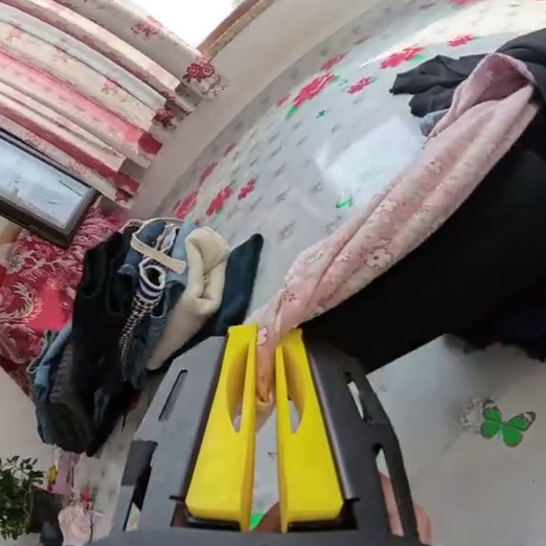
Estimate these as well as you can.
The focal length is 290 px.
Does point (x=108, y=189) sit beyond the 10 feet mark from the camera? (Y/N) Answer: N.
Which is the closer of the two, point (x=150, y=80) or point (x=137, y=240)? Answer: Point (x=137, y=240).
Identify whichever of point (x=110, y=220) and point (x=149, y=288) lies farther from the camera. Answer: Point (x=110, y=220).
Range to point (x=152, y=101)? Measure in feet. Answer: 6.4 feet.
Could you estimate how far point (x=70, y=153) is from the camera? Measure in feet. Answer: 6.9 feet.
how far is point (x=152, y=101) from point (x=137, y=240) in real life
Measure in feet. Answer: 5.8 feet.
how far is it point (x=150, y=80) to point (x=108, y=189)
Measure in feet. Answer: 3.4 feet.
